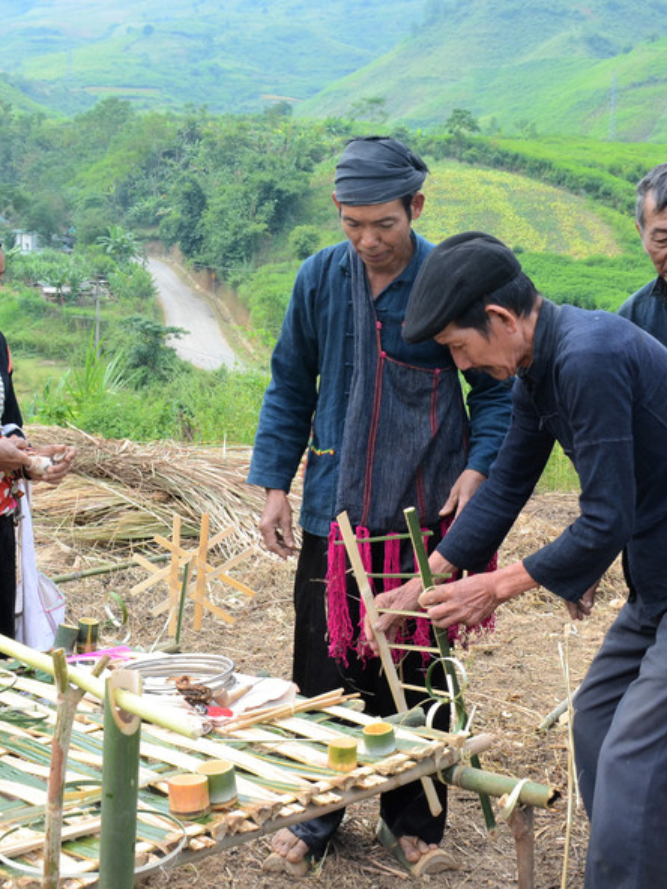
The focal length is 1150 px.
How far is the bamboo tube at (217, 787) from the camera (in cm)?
221.7
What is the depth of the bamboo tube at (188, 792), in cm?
216.4
